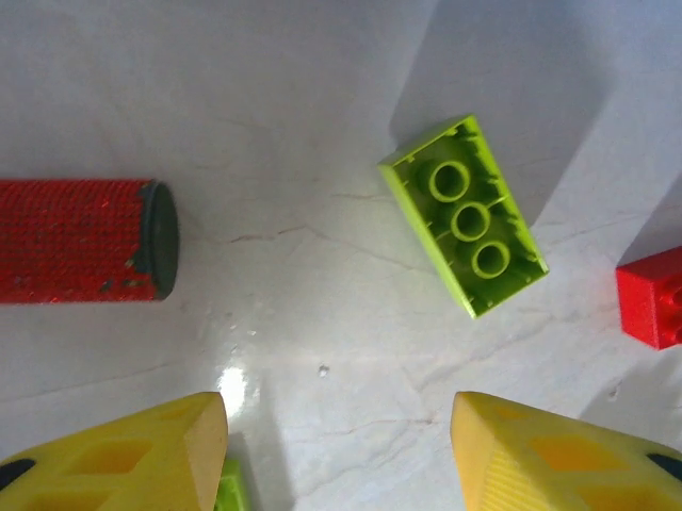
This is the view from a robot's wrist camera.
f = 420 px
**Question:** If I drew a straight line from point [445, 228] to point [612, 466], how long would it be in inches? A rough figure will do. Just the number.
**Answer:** 4

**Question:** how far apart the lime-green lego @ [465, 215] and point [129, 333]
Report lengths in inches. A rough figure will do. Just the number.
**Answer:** 5

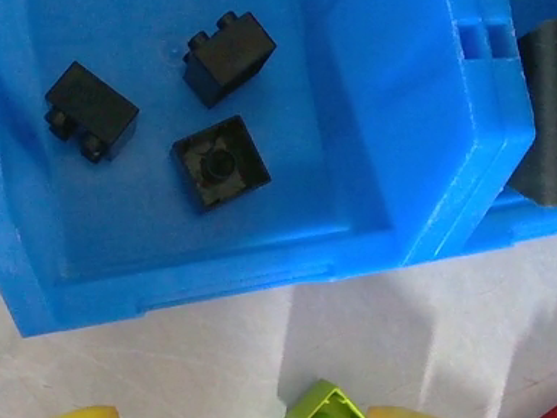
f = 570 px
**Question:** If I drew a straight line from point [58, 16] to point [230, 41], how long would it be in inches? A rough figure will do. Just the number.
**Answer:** 3

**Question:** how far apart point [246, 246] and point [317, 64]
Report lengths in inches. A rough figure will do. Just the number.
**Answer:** 4

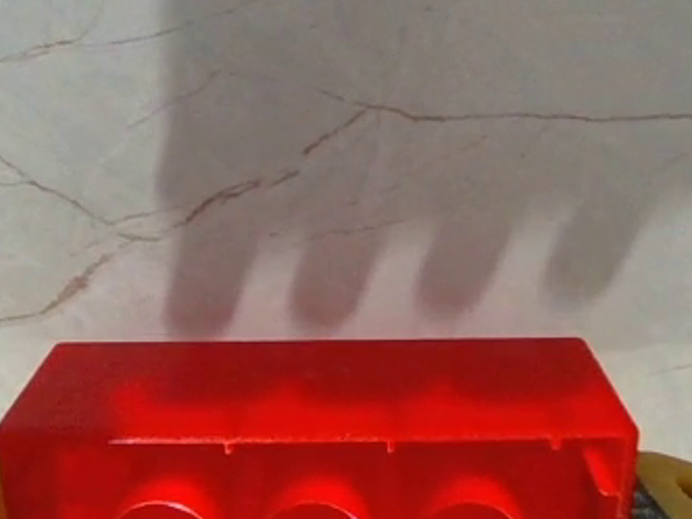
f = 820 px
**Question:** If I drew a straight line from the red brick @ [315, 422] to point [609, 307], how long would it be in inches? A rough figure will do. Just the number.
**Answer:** 2

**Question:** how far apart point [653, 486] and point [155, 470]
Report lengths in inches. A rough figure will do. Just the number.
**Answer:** 2

